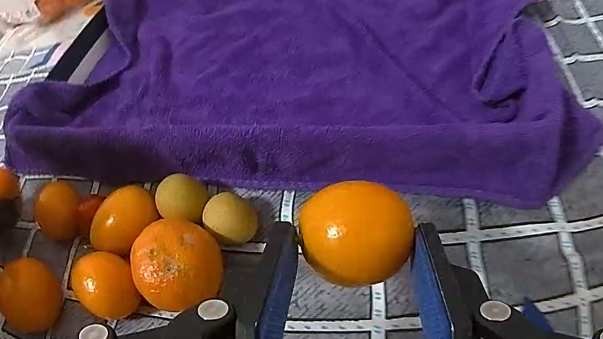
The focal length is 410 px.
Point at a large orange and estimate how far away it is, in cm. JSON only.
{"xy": [355, 228], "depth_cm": 10.6}
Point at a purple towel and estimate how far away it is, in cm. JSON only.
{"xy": [305, 66], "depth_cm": 24.9}
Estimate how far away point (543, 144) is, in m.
0.158
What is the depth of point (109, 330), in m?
0.062
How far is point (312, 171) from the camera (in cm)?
18.1
